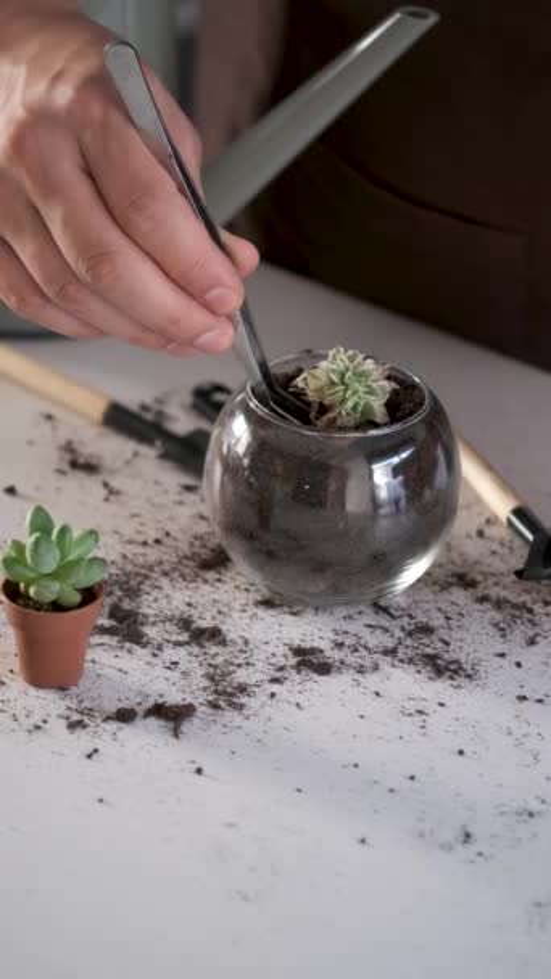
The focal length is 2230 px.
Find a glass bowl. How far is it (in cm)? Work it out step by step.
Location: (332, 496)
Edge pixels: (203, 487), (455, 503)
Apparent span = √((455 − 203)² + (503 − 487)²) = 253 px
Physical span ≈ 10.3 cm
Depth = focal length × physical span ÷ apparent span = 2230 × 10.3 ÷ 253 = 90.8 cm
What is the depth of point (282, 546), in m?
0.914
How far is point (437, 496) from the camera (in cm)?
92.3
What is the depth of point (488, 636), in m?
0.944
